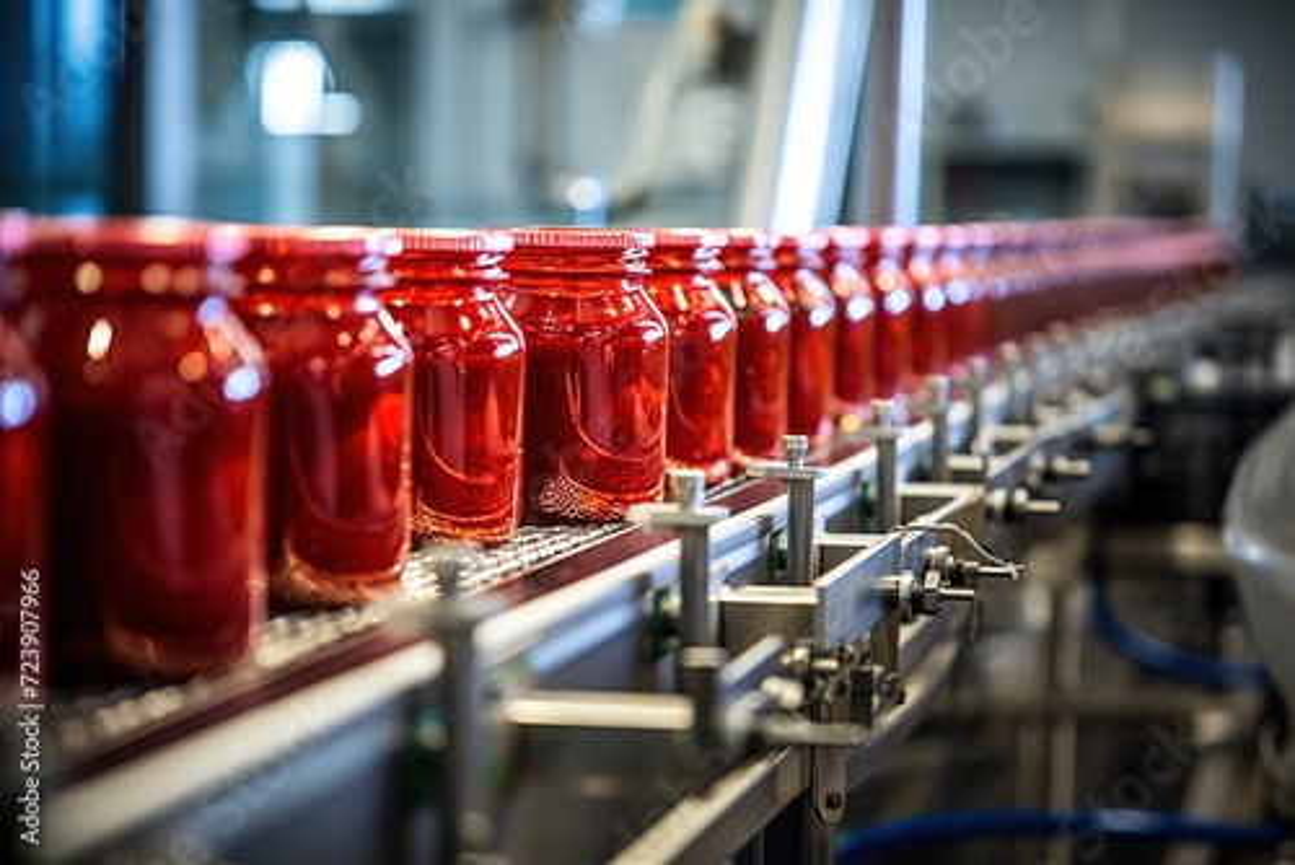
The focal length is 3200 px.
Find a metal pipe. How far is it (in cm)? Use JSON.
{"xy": [799, 514], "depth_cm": 129.0}
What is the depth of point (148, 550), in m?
0.957
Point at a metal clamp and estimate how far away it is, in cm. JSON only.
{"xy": [690, 550], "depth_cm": 113.8}
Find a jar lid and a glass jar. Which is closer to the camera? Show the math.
Jar lid: at (130, 239), depth: about 96.7 cm
Glass jar: at (330, 410), depth: about 106.6 cm
Compare the depths: 96.7 < 106.6
Closer to the camera: jar lid
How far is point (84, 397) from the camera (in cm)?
95.5
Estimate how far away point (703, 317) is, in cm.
137.8
